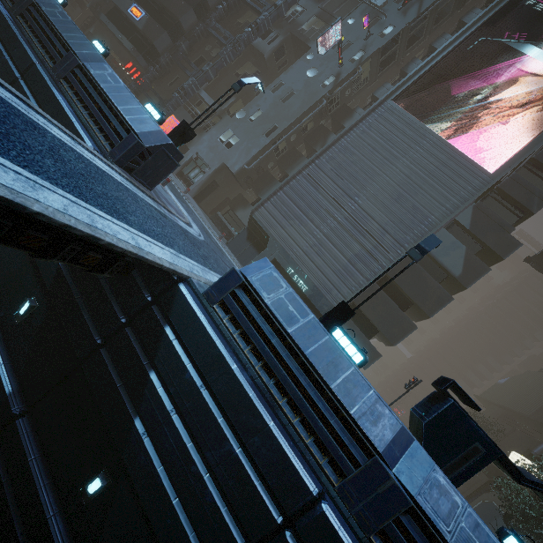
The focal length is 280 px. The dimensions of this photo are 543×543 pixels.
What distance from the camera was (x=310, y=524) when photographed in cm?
552

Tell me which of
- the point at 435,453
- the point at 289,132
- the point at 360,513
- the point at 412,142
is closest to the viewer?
the point at 360,513

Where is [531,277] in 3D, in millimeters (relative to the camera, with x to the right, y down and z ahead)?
(64708, 1461, 70357)

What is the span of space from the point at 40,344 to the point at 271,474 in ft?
25.2

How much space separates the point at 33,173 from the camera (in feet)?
15.4

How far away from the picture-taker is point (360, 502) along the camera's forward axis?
5.76 metres

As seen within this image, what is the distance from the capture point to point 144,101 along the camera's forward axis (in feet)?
91.3

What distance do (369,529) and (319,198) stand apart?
17.0m

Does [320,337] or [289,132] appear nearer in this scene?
[320,337]

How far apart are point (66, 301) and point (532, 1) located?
37.3m

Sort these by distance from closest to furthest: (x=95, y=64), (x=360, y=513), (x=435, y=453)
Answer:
(x=360, y=513) < (x=435, y=453) < (x=95, y=64)

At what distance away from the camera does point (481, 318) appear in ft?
232

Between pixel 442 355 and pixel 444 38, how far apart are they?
7011 cm

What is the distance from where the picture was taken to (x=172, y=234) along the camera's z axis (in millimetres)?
9665

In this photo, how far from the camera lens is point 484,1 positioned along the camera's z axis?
96.4 ft

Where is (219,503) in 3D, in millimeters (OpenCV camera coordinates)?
(-1122, 5036, 6029)

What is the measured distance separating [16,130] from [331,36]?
27.4m

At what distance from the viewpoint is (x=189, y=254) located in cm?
973

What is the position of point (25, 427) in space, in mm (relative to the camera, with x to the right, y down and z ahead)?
(-6870, 4363, 7764)

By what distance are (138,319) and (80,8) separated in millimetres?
53761

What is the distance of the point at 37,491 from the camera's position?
711cm

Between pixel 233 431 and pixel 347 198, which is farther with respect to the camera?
pixel 347 198

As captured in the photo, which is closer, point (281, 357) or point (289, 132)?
point (281, 357)
